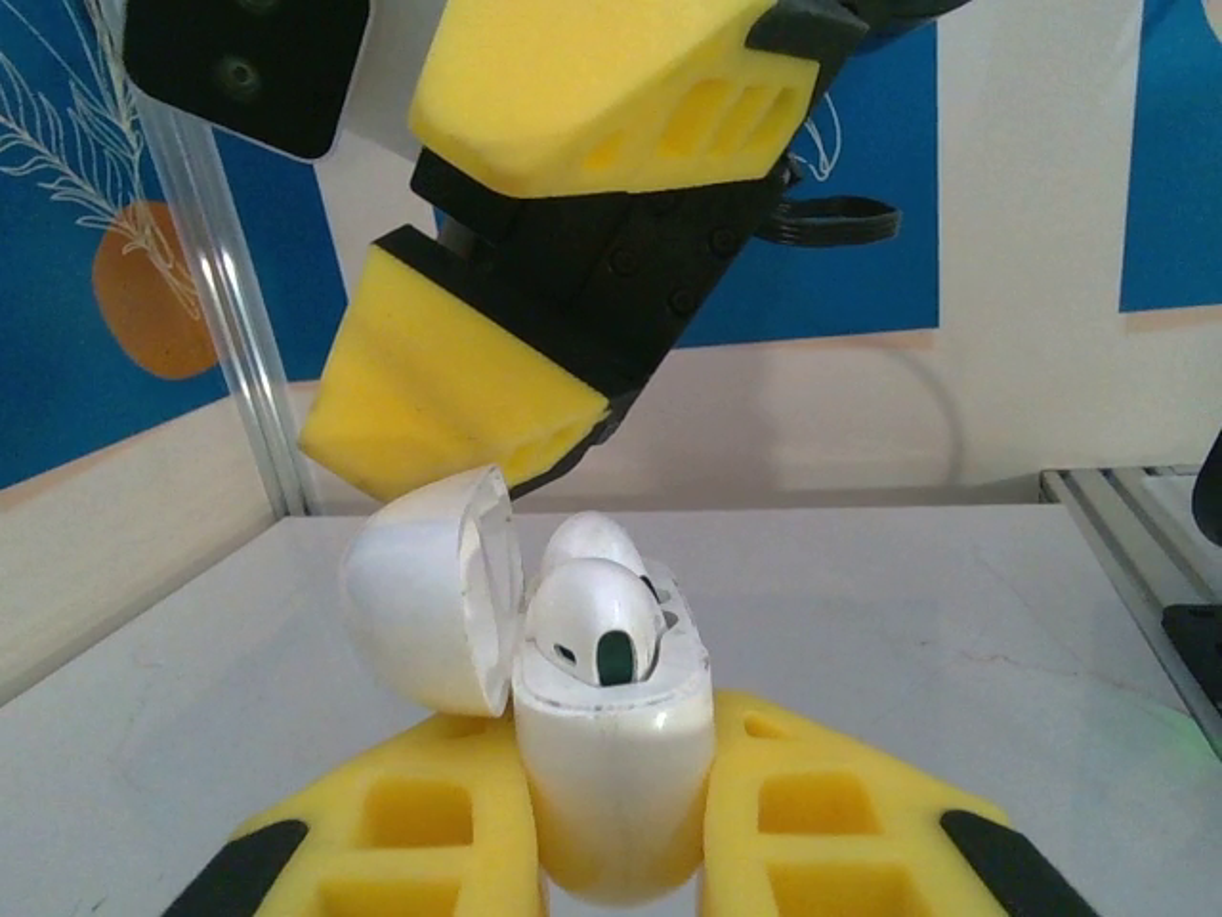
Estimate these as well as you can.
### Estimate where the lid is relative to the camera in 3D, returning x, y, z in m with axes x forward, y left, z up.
(0.070, 0.017, -0.009)

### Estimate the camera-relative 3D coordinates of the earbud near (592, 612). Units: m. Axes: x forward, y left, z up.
(0.071, 0.002, -0.015)

